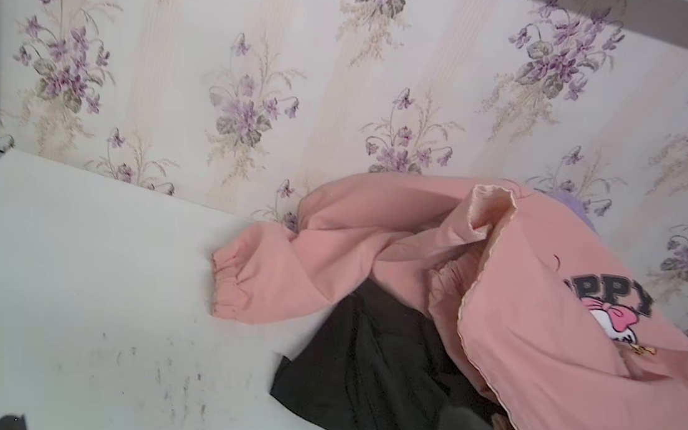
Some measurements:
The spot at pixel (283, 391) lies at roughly 38.6 cm from the camera.
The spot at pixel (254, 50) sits 48.5 cm from the camera.
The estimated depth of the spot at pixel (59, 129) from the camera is 47.1 cm.
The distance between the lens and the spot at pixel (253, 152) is 54.2 cm.
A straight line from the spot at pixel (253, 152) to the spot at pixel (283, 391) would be 28.3 cm long.
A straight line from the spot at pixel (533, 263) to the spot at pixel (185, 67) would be 42.1 cm long.
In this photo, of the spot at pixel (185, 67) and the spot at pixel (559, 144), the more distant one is the spot at pixel (559, 144).
